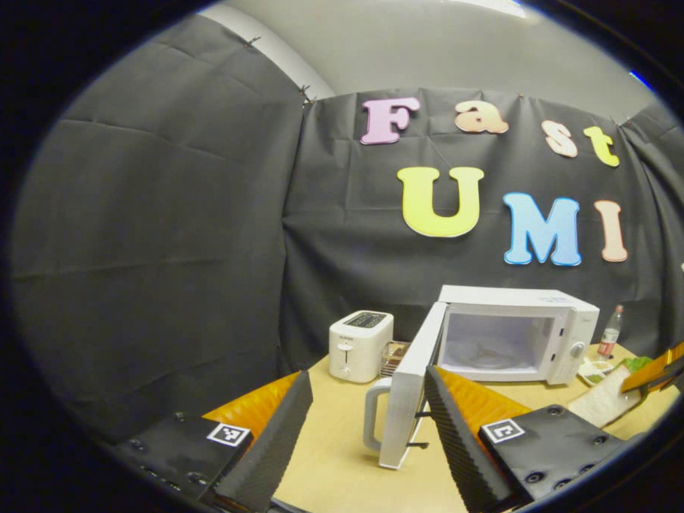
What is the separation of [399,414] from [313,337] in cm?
94.5

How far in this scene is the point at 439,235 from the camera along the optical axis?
894 millimetres

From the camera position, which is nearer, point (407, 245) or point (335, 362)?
point (335, 362)

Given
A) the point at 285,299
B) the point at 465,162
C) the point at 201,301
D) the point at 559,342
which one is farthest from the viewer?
the point at 285,299

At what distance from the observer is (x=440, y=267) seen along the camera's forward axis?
0.892 metres

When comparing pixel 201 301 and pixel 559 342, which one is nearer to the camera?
pixel 559 342

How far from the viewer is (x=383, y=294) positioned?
0.965 m

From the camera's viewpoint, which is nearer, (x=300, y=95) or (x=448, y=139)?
(x=448, y=139)

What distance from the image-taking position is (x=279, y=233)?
1.041m

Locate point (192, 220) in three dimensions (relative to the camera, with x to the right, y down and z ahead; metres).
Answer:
(-0.513, -0.143, 0.700)

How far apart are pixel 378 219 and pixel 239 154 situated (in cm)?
66.8

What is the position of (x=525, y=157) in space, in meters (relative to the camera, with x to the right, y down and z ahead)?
(0.818, -0.534, 0.770)

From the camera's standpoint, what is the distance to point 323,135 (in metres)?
1.112

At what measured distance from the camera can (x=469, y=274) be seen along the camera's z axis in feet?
2.791

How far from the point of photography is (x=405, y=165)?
38.70 inches

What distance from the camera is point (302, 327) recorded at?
109.4cm

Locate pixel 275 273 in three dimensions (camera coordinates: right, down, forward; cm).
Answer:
(-29.1, 8.3, 101.0)

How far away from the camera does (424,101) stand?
0.979 metres

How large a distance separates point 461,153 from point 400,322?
896mm

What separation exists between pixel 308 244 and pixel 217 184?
490mm

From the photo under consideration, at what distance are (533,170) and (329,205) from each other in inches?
38.12

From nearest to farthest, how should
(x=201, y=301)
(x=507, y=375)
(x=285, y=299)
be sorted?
(x=507, y=375), (x=201, y=301), (x=285, y=299)

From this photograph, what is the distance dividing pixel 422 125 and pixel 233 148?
2.884 ft
